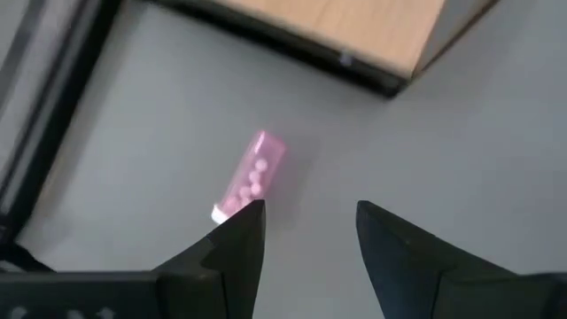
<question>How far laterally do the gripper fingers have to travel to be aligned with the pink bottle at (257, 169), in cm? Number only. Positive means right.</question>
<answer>-2.9</answer>
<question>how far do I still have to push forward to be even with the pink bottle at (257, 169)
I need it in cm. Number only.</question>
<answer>8.0</answer>
